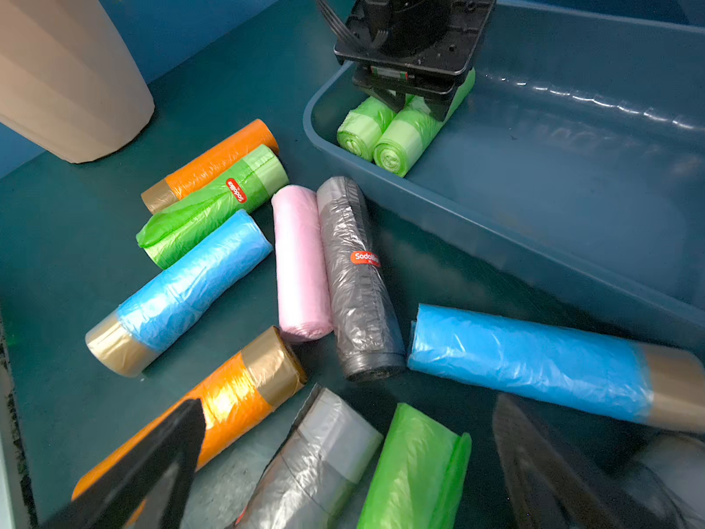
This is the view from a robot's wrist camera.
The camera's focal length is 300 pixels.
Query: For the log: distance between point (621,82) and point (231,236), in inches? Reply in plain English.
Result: Measured in 3D, the distance from point (621,82) to point (231,236) is 15.7 inches.
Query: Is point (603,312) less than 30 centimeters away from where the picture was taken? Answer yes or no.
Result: yes
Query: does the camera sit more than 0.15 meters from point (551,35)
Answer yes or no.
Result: yes
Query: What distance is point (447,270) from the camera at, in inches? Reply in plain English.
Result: From the viewpoint of this photo, point (447,270) is 10.2 inches away.
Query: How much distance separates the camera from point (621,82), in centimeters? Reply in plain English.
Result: The distance from the camera to point (621,82) is 29.9 centimeters.
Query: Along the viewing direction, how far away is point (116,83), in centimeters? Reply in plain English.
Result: The z-distance from the camera to point (116,83) is 36.9 centimeters.
